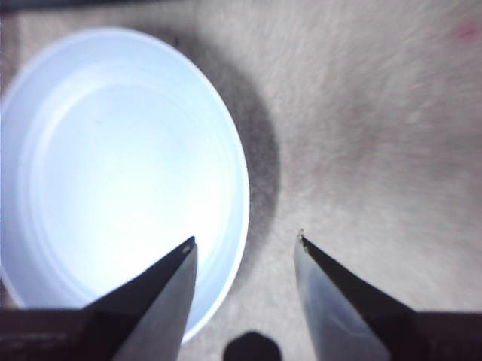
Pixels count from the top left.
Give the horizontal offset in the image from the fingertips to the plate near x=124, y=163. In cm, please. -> Left: 8.5 cm.
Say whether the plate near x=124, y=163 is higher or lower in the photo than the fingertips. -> Higher.
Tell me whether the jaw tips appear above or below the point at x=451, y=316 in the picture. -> Above.
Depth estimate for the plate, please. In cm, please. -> Approx. 23.4 cm.
